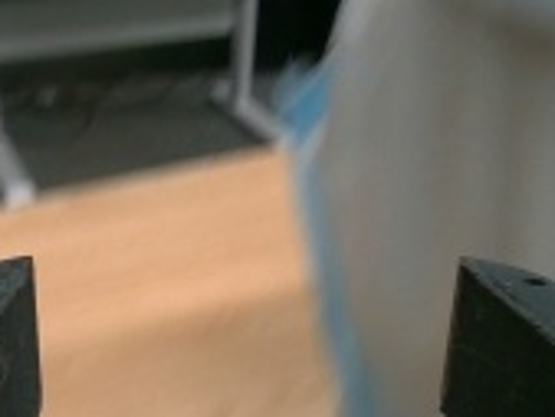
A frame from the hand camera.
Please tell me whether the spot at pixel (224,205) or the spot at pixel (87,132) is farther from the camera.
the spot at pixel (87,132)
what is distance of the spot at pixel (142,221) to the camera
0.50 m
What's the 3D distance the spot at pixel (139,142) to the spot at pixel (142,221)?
1.50 m
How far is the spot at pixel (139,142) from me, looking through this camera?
1.95 m
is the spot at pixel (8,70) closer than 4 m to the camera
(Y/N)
Y
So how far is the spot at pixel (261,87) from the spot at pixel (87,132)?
0.62 m
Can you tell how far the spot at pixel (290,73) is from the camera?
2.46 m
